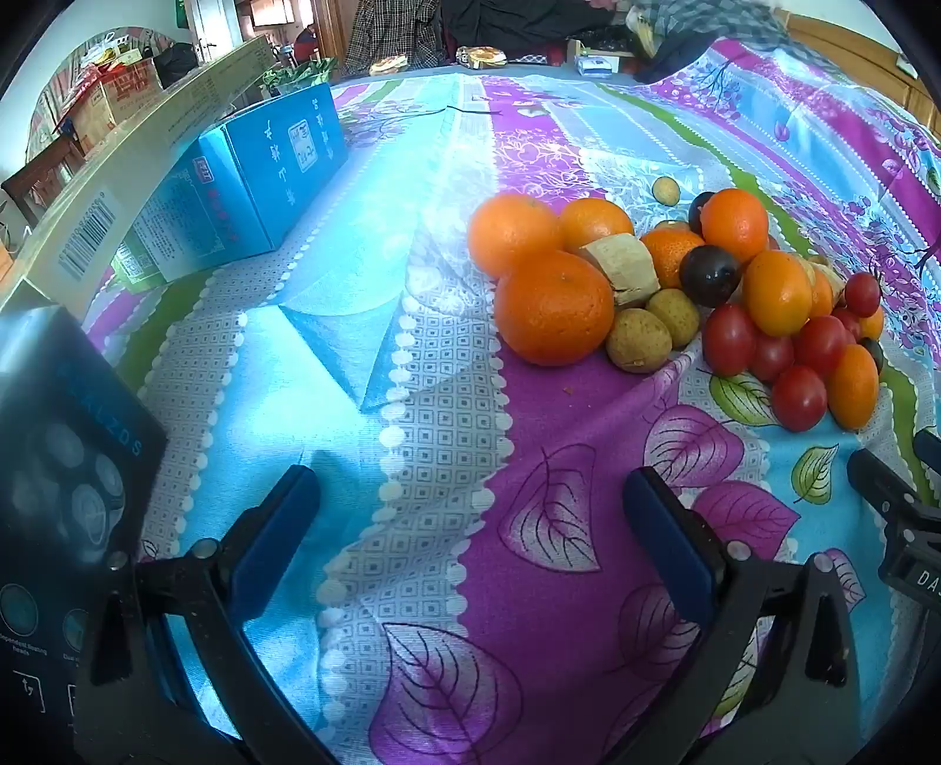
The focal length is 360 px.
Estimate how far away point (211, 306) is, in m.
0.155
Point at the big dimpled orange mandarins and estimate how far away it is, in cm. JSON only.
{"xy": [553, 306], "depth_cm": 11.4}
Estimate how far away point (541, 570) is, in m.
0.086
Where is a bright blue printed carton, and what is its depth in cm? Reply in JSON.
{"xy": [276, 176], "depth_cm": 17.3}
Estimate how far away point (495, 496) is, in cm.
9.4
